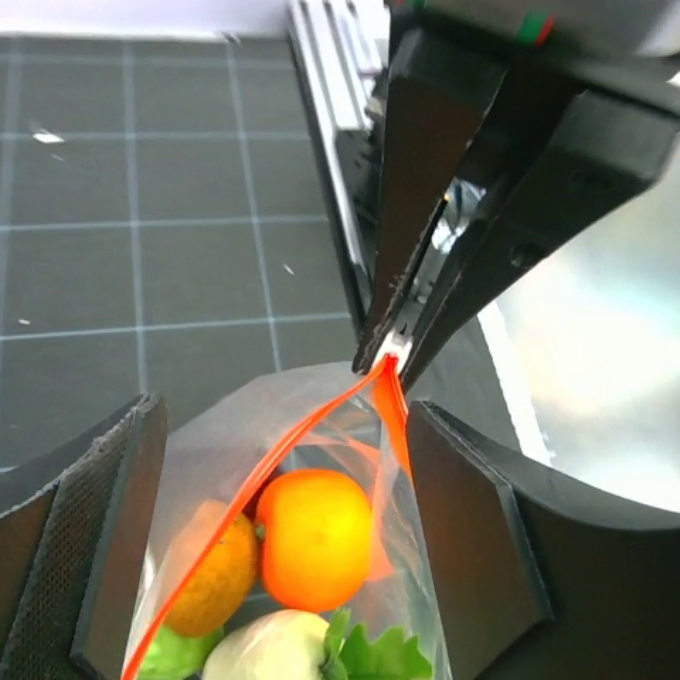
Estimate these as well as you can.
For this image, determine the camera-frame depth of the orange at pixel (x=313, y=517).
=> about 28.0 cm
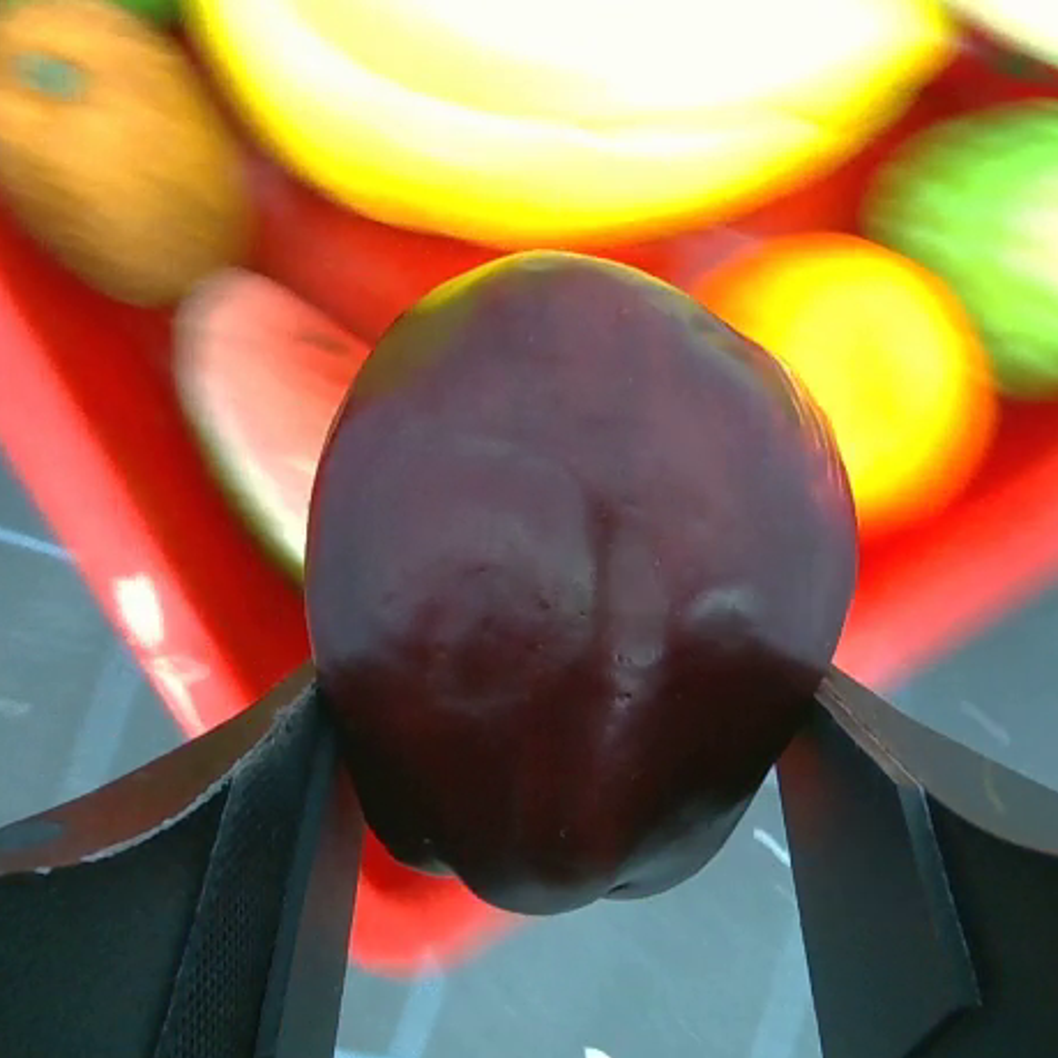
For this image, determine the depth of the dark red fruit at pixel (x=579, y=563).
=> about 9.8 cm
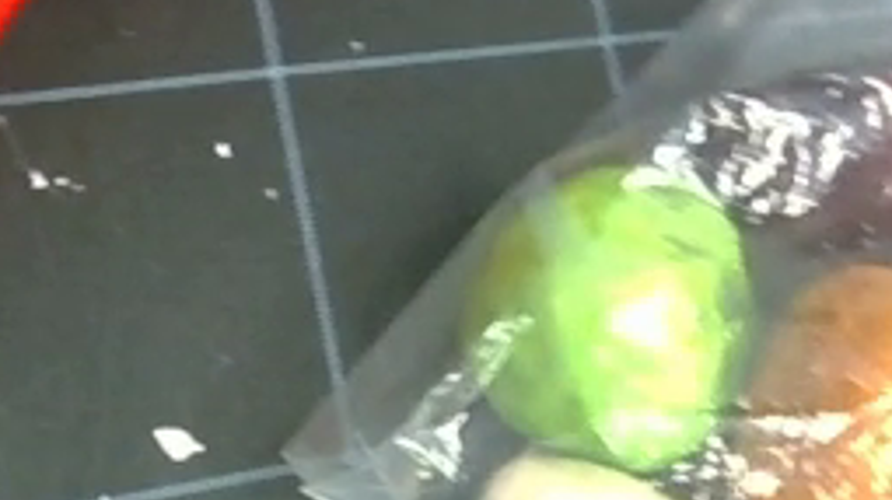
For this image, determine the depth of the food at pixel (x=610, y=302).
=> about 31.6 cm
